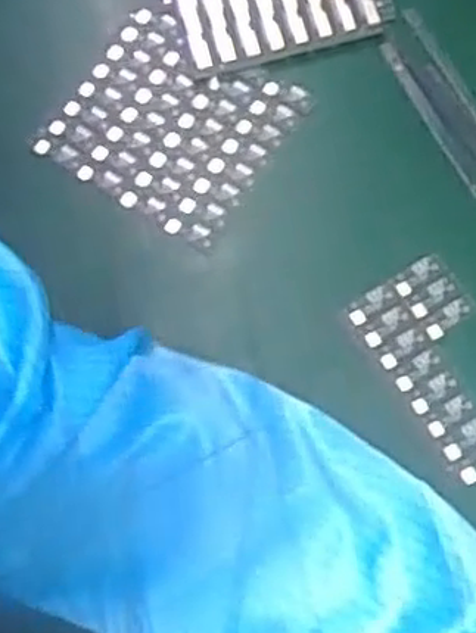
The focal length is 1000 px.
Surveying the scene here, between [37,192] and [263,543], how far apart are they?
21.3 centimetres

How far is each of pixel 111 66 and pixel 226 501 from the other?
0.796ft

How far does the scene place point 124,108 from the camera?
48.7cm

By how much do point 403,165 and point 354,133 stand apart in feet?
0.09

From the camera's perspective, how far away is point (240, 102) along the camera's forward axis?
0.49 meters

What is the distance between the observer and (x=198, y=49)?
19.44 inches

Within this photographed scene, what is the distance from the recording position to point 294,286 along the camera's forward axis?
0.45 meters

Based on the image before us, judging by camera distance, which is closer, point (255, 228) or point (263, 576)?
point (263, 576)

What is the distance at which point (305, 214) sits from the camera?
46.8cm

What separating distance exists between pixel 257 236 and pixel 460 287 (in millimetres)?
96

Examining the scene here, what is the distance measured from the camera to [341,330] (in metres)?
0.45

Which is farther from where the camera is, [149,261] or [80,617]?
[149,261]

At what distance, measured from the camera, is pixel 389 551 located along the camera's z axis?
36.0cm

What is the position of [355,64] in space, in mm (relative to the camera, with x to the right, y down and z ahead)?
(58, -123, 490)

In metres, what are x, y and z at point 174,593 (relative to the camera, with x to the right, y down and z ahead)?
(-0.023, 0.099, 0.357)

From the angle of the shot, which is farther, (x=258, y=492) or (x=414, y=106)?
(x=414, y=106)

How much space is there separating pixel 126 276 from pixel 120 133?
0.08 meters

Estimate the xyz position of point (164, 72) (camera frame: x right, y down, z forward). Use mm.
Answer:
(-36, -119, 492)

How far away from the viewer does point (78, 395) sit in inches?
13.81

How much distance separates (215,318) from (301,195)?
0.07 m

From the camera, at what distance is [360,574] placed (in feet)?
1.16
